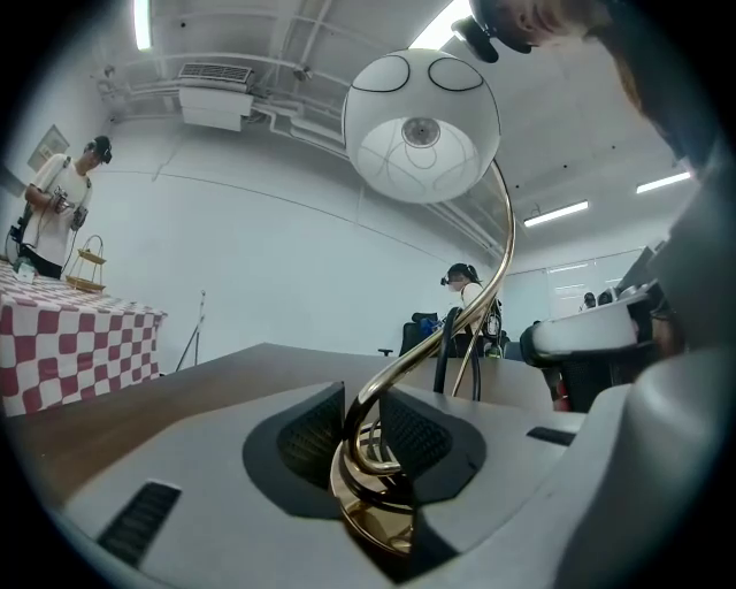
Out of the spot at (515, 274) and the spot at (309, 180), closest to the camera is the spot at (309, 180).
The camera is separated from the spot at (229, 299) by 1.43 metres.
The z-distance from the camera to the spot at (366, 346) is 2.10 metres.
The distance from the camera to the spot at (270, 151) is 1.66 metres.
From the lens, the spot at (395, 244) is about 2.44 metres away.
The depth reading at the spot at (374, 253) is 2.26 metres.
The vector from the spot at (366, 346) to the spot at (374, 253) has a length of 1.21 metres.
